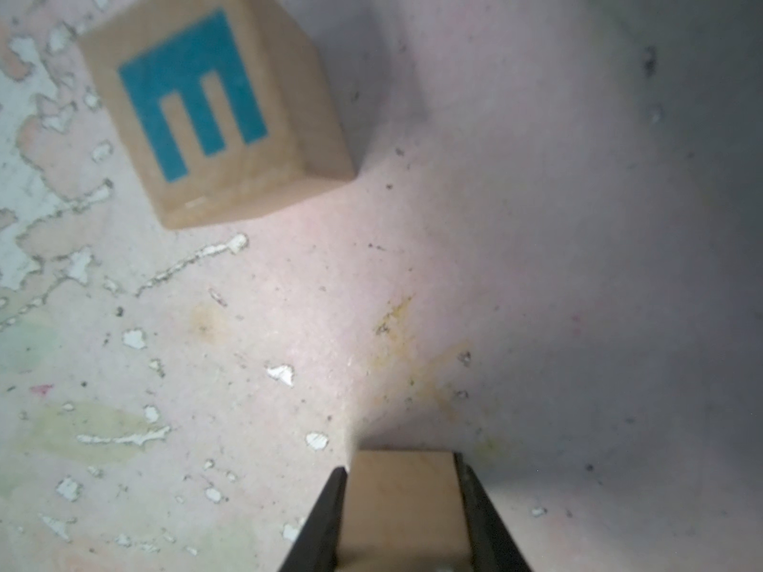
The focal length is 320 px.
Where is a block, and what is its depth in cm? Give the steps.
Position in the image: (404, 529)
Opposite edges: (342, 511), (463, 511)
Size in pixels = 463 - 342 = 121 px
True size ~ 2.9 cm
Distance = focal length * true size / size in pixels = 320 * 2.9 / 121 = 7.7 cm
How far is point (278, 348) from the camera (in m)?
0.093
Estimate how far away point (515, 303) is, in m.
0.080
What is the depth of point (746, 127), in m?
0.064
